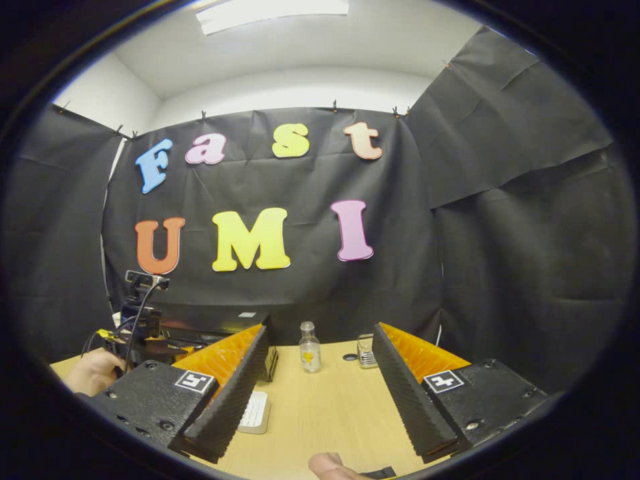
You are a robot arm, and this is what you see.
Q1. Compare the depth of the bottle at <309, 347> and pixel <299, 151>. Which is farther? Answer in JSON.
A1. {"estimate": "pixel <299, 151>"}

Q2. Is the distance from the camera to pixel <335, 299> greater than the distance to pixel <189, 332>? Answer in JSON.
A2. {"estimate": true}

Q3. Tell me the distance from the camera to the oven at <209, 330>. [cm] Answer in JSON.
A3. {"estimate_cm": 49.5}

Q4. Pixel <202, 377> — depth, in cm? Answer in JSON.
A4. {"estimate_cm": 6.4}

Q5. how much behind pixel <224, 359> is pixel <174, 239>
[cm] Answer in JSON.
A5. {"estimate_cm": 76.9}

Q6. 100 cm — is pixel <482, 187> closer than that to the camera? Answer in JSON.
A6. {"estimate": true}

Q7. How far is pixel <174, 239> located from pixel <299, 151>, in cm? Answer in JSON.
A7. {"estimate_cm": 81.0}

